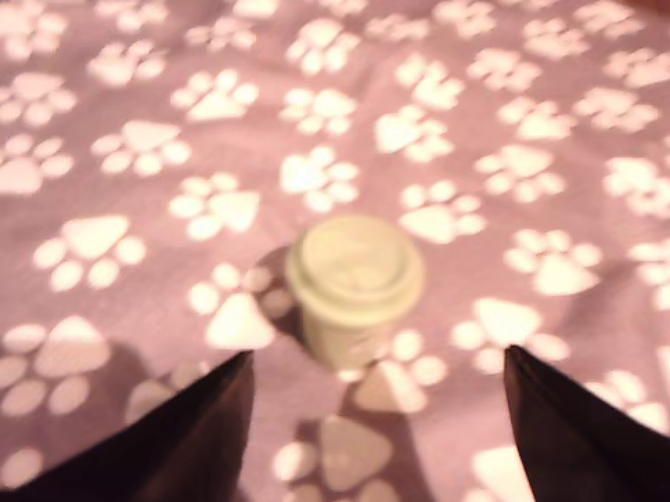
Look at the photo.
1. Tell me how far into the scene the cream capsule at x=355, y=281 sits, measured from the camera. (Unit: cm) Roughly is fine. Tell me briefly.
The depth is 16 cm.
2. Which of these two is further from the camera: pixel x=511, y=208, pixel x=651, y=118? Tell me briefly.
I'd go with pixel x=651, y=118.
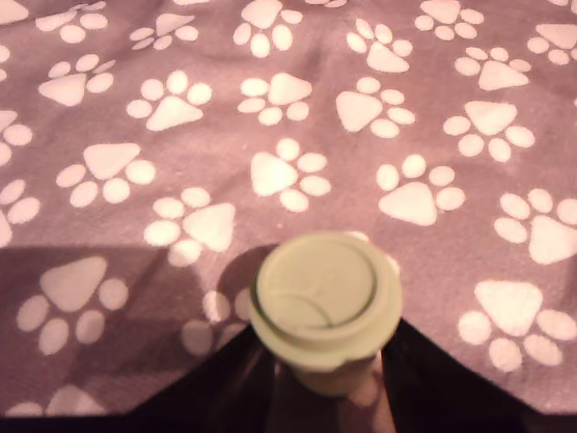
3. Tell me how far into the scene the capsule at x=325, y=294 sits, measured from the camera. (Unit: cm) Roughly is fine. Tell me briefly.
The depth is 10 cm.
4. Which of these two is further from the camera: pixel x=459, y=9, pixel x=380, y=134? Tell me briefly.
I'd go with pixel x=459, y=9.
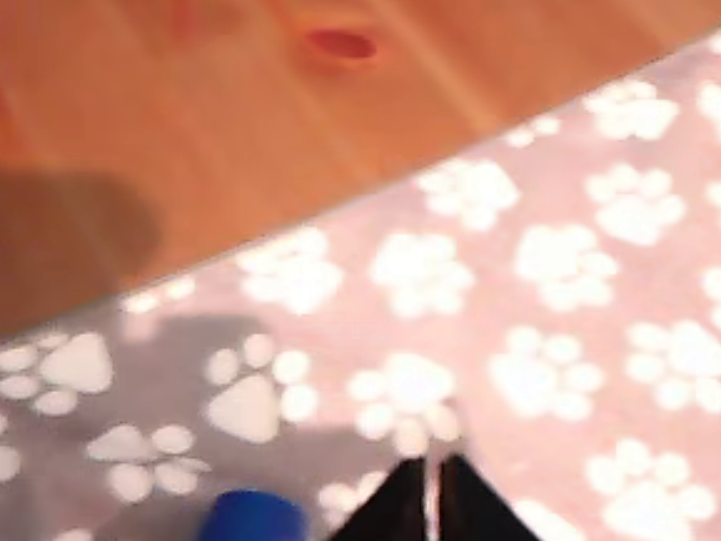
5. Tell me how far into the scene pixel x=338, y=260 sits, measured from the camera. (Unit: cm) Roughly is fine. Tell me briefly.
The depth is 35 cm.
